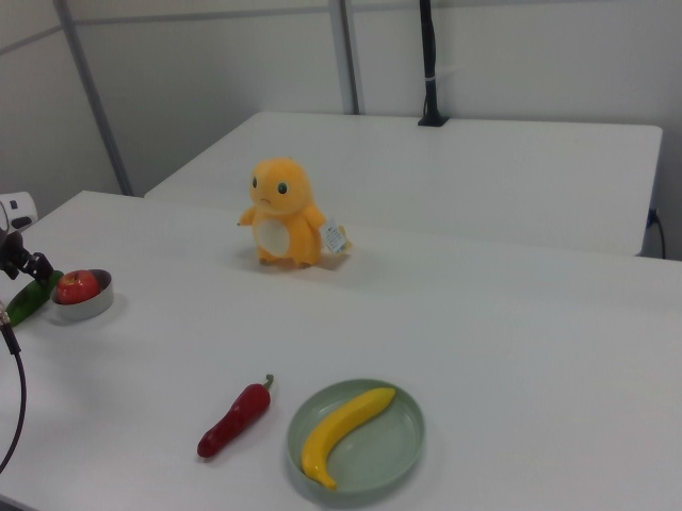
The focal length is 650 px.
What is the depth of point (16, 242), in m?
1.194
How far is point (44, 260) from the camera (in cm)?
123.4
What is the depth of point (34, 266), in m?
1.219
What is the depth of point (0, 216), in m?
1.053
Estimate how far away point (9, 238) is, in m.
1.173
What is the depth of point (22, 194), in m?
1.179
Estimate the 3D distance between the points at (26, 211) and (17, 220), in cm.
2.2
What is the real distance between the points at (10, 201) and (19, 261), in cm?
12.6
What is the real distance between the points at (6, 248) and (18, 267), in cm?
6.7
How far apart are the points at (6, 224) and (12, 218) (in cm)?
7.4
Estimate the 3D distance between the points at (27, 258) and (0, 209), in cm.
17.6
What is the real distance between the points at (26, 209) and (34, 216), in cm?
1.9
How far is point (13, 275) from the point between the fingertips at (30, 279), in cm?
3.5
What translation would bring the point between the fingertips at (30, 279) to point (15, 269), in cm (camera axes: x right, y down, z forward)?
-3.1, -1.9, 0.2
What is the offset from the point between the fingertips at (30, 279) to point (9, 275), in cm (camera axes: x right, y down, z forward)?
-3.7, -0.9, -1.3
